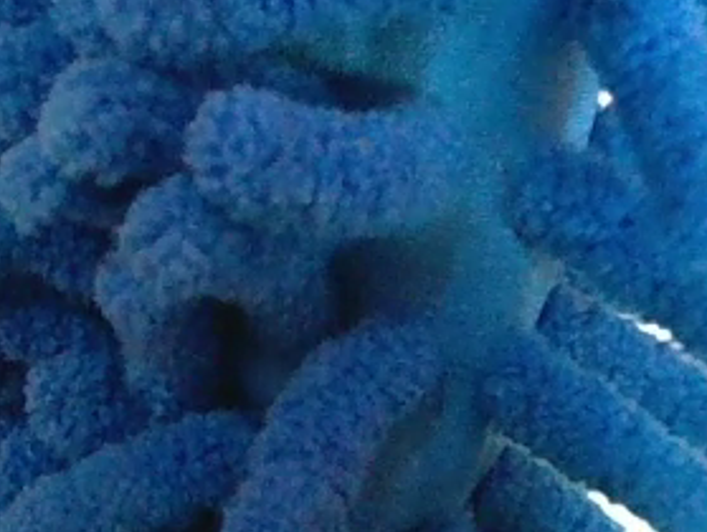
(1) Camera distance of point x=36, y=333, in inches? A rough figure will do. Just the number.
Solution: 3
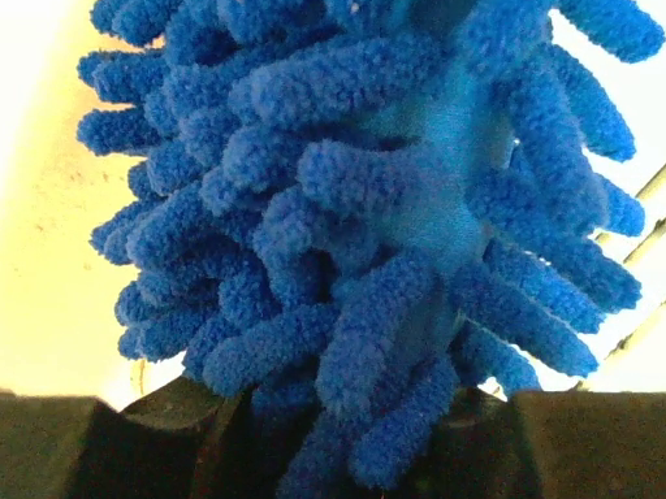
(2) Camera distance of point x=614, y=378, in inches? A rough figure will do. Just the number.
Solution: 10
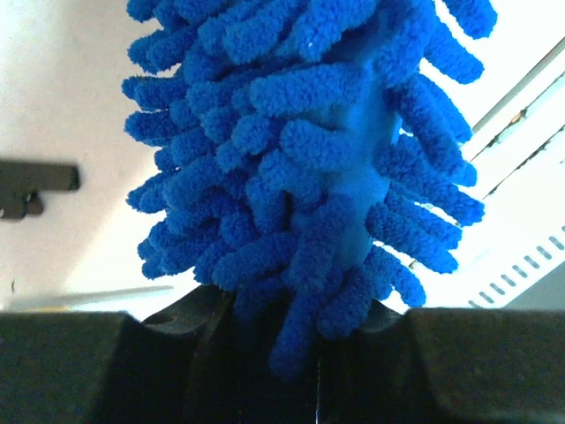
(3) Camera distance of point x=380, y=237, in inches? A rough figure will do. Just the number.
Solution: 3
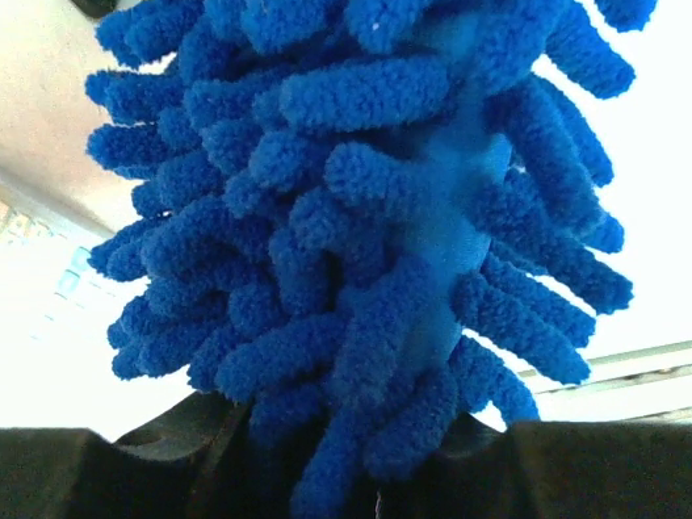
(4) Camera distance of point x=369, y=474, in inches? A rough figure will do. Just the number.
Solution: 3
